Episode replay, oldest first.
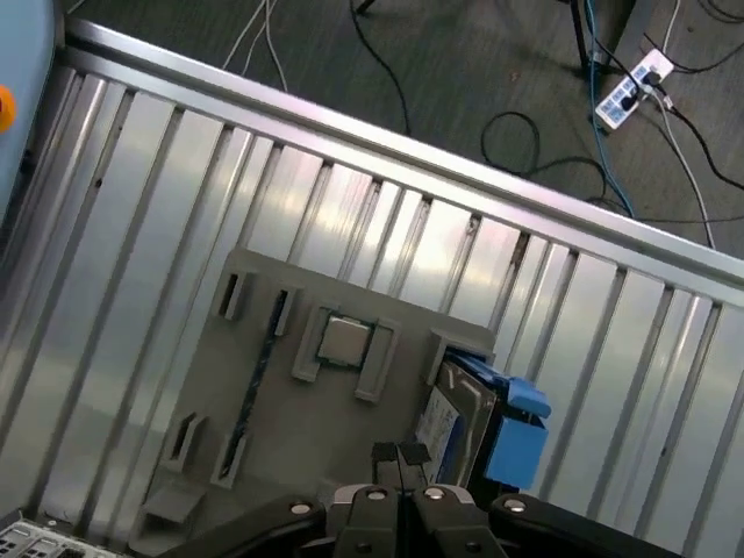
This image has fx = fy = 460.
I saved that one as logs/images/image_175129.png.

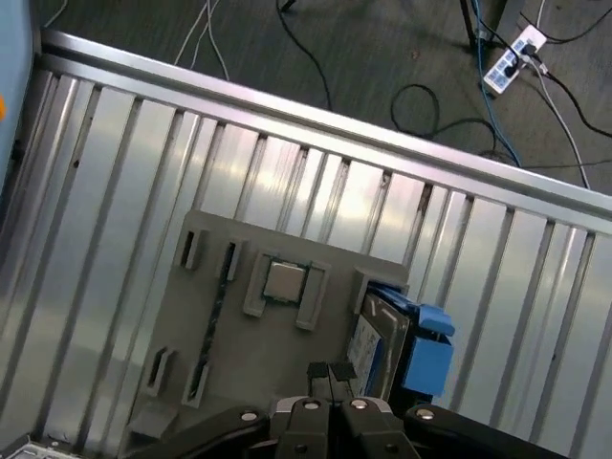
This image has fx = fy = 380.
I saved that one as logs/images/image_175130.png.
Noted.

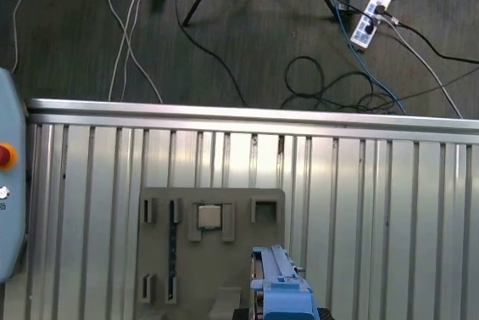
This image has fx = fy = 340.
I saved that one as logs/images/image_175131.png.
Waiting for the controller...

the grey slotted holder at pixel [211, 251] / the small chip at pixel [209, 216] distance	0.052 m
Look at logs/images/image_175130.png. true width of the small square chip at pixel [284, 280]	0.032 m
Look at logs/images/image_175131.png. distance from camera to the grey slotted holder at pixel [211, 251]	0.481 m
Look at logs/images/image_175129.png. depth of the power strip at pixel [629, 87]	1.189 m
